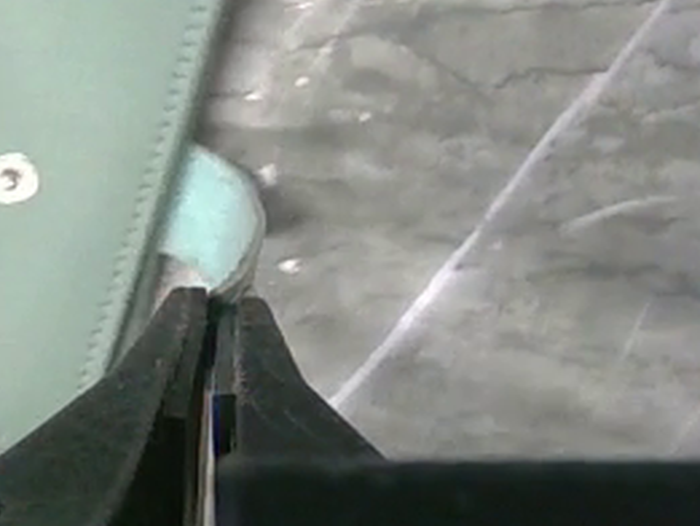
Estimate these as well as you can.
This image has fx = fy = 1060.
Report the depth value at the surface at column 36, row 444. roughly 3.6 in
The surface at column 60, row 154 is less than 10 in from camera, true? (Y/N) Y
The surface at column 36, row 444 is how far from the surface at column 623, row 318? roughly 5.1 in
